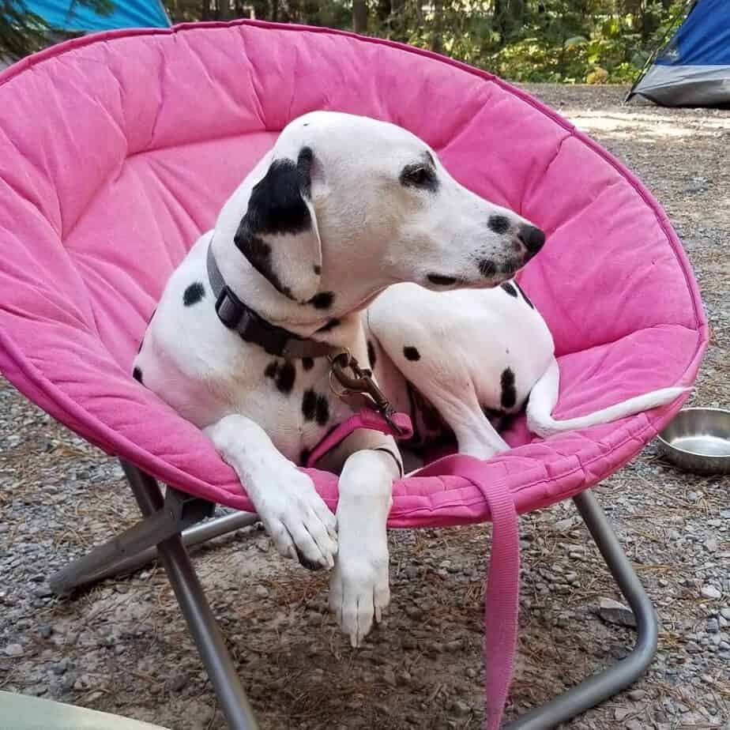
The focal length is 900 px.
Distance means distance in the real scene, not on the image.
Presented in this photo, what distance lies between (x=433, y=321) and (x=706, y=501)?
123 cm

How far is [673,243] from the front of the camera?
2.21 meters

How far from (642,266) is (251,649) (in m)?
1.34

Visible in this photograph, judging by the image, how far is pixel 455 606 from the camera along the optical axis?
2.36m

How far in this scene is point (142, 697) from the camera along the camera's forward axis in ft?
6.80

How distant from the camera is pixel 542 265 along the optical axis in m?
2.47

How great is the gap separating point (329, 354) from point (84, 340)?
0.47 m

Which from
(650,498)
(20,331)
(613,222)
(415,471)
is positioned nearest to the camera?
(20,331)

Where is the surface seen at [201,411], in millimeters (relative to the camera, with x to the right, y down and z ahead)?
(-320, 90, 1761)

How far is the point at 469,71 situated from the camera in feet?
9.19

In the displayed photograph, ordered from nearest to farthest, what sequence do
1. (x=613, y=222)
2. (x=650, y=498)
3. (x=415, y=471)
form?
(x=415, y=471)
(x=613, y=222)
(x=650, y=498)

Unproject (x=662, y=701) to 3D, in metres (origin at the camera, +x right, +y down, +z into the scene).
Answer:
(0.68, 0.77, 2.05)

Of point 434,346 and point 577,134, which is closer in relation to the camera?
point 434,346

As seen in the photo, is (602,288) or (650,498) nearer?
(602,288)

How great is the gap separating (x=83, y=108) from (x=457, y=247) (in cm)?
115

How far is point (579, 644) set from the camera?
2234 millimetres

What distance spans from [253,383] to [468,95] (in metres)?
1.38

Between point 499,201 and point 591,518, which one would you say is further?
point 499,201

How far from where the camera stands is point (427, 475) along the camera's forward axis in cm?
181

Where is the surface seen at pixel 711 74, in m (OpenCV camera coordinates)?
(3.08, -2.58, 8.02)

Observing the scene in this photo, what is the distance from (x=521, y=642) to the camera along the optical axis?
2238 mm

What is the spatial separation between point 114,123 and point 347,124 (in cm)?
94

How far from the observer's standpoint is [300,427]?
5.93 feet
